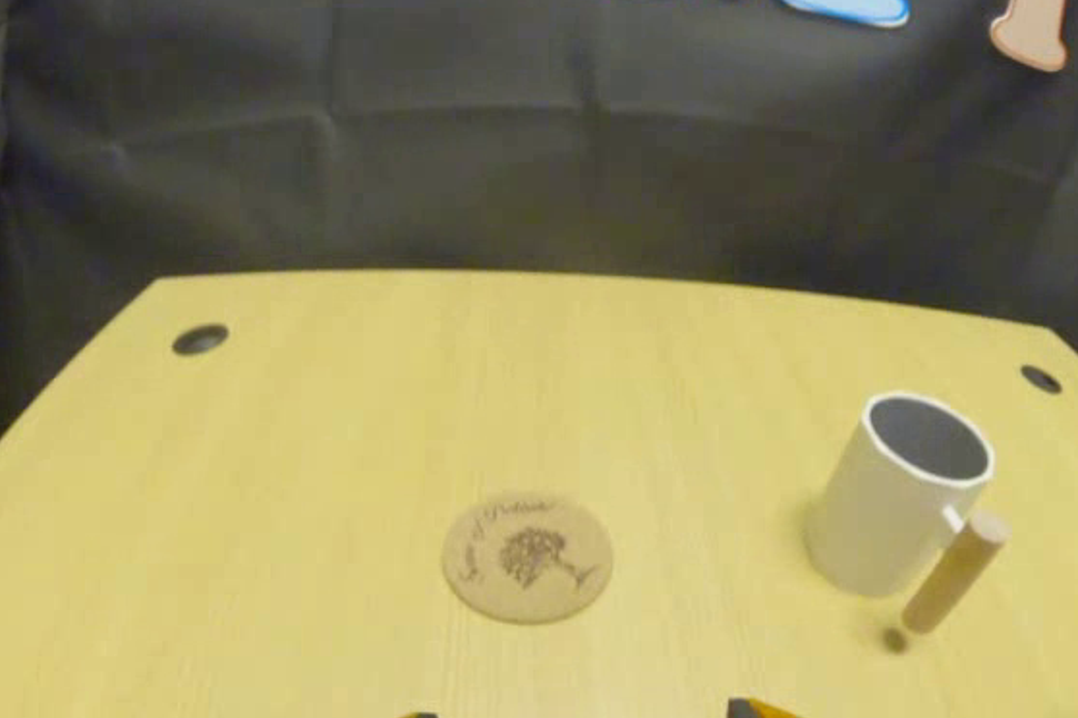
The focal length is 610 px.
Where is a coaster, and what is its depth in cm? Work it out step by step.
Pixel: (524, 547)
Edges: (443, 557), (611, 557)
Size in pixels = 611 - 443 = 168 px
Actual size ≈ 9.1 cm
Distance from the camera = focal length × actual size / size in pixels = 610 × 9.1 / 168 = 33.0 cm
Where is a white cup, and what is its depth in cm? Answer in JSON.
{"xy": [883, 524], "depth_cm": 27.8}
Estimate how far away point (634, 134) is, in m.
0.693
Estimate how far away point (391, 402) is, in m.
0.447
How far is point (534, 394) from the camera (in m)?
0.467
